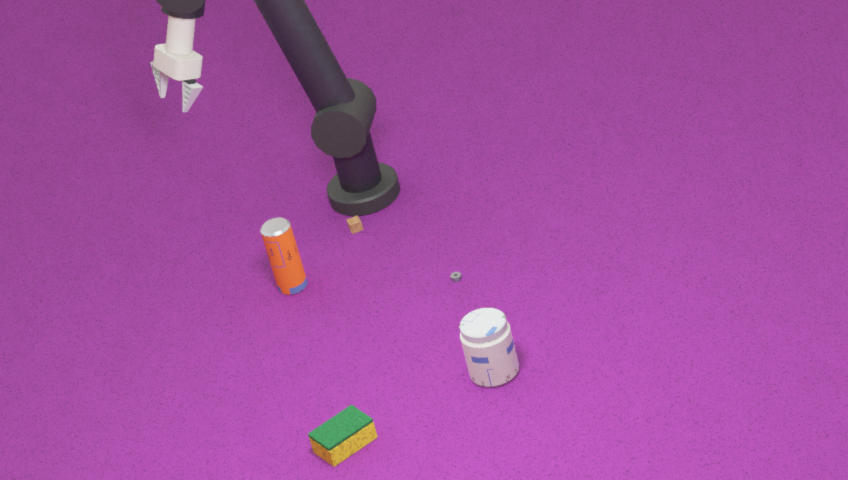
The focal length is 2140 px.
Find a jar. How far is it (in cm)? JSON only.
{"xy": [488, 347], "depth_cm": 334.8}
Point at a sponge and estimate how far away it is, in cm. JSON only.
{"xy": [342, 435], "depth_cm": 331.6}
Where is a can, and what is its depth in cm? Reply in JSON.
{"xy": [284, 256], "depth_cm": 367.3}
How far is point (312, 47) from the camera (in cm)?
372.4
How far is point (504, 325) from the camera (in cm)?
335.5
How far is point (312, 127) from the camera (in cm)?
379.2
